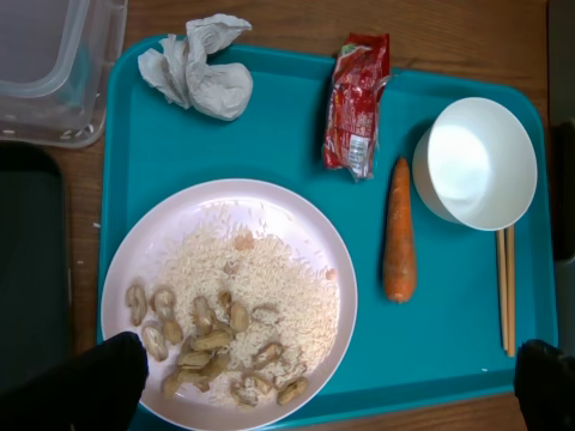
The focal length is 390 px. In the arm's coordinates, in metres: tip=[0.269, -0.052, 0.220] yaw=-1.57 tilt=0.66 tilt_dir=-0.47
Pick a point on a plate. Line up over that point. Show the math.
Plate: at (229, 301)
Going straight down, the gripper lands at: (236, 291)
Gap right in the picture ≈ -0.005 m
Gap up in the picture ≈ -0.007 m
Picture right, in the arm's axes = (cos(yaw), sin(yaw)) = (cos(-1.57), sin(-1.57)) = (0.001, -1.000)
Picture up, in the arm's axes = (-sin(yaw), cos(yaw)) = (1.000, 0.001)
Move = gap right · picture right + gap up · picture up = -0.005 · (0.001, -1.000) + (-0.007) · (1.000, 0.001) = (-0.007, 0.005) m
Target = tip + move = (0.269, -0.052) + (-0.007, 0.005) = (0.262, -0.047) m
Distance to move = √((-0.007)² + 0.005²) = 0.009 m
Lined up before the move (within 0.02 m)? 0.009 < 0.02, so yes
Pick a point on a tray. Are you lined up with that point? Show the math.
Tray: at (451, 323)
Going straight down, the gripper lands at: (236, 291)
Gap right in the picture ≈ 0.203 m
Gap up in the picture ≈ -0.034 m
Picture right, in the arm's axes = (cos(yaw), sin(yaw)) = (cos(-1.57), sin(-1.57)) = (0.001, -1.000)
Picture up, in the arm's axes = (-sin(yaw), cos(yaw)) = (1.000, 0.001)
Move = gap right · picture right + gap up · picture up = 0.203 · (0.001, -1.000) + (-0.034) · (1.000, 0.001) = (-0.034, -0.203) m
Target = tip + move = (0.269, -0.052) + (-0.034, -0.203) = (0.235, -0.255) m
Distance to move = √((-0.034)² + (-0.203)²) = 0.206 m
Lined up (within 0.02 m)? 0.206 ≥ 0.02, so no
